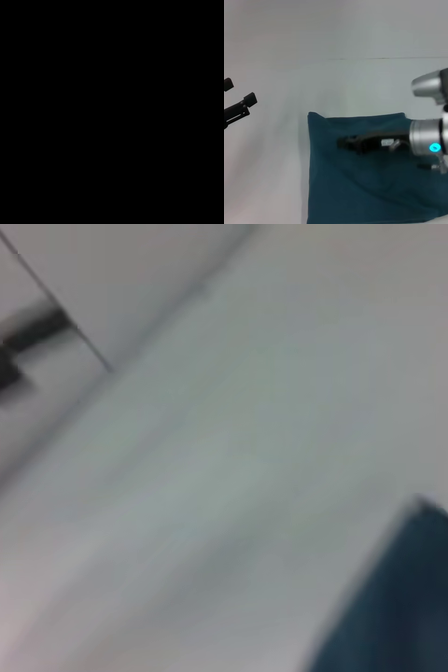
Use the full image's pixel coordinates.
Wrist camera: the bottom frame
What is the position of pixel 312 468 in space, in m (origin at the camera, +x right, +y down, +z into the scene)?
(0.058, 0.014, 0.377)

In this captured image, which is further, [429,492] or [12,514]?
[12,514]

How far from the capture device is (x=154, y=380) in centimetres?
63.2

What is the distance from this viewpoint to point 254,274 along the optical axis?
68.5 centimetres

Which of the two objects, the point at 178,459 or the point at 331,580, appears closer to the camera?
the point at 331,580

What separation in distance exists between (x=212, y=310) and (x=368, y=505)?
0.423 meters

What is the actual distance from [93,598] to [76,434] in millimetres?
274

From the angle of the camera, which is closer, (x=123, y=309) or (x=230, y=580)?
(x=230, y=580)

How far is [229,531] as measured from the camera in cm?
38.1

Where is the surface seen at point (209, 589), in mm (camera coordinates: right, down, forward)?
(-9, 88, 354)

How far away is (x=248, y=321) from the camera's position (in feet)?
1.967

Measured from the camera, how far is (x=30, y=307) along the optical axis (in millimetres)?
683

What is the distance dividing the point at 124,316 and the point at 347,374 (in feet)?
1.346

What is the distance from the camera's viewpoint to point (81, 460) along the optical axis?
590mm

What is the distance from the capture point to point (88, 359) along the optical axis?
736 millimetres

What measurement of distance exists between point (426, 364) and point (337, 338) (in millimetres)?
107

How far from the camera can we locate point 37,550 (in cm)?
51.2

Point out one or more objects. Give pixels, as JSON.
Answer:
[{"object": "shirt", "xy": [430, 598]}]
